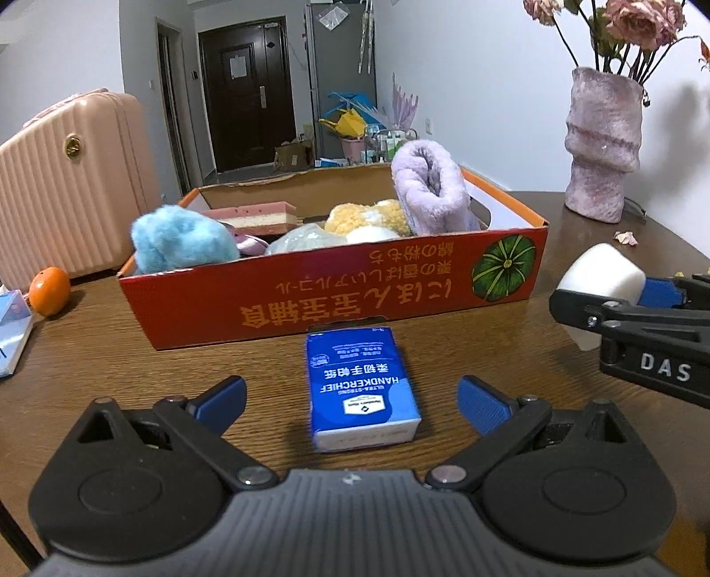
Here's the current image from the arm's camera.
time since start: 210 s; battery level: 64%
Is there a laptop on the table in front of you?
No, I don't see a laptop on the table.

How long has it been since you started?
210 seconds

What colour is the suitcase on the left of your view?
The suitcase is a pale pink-beige colour.

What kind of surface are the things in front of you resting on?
A brown wooden table

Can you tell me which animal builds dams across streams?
Beavers build dams across streams using branches and mud.

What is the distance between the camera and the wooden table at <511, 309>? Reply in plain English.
About 25.2cm from the camera.

